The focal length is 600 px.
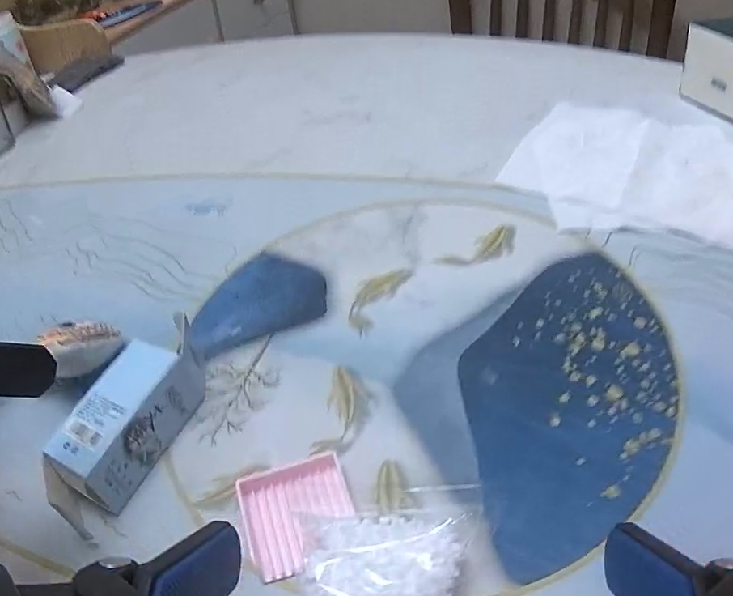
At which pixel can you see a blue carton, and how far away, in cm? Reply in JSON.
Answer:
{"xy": [127, 415], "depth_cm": 23.3}

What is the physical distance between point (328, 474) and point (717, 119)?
1.427 feet

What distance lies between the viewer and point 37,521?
0.235m

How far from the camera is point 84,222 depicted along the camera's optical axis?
0.421 m

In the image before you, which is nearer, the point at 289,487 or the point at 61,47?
the point at 289,487

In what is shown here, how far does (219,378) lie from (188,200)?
0.178m

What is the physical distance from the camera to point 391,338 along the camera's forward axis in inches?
11.34

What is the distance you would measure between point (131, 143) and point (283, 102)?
0.468 ft

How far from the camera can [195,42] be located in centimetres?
95.2

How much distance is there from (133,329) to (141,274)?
4.9 cm

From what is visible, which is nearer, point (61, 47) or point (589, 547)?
point (589, 547)

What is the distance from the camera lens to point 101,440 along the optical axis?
22.5cm

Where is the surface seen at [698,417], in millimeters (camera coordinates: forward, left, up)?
(231, -145, -49)

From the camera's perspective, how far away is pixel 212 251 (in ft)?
1.193

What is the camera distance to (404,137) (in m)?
0.439

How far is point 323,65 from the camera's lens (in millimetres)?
581

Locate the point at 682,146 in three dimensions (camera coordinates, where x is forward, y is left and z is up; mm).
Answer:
(395, -229, 120)

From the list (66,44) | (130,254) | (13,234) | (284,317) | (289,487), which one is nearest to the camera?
(289,487)
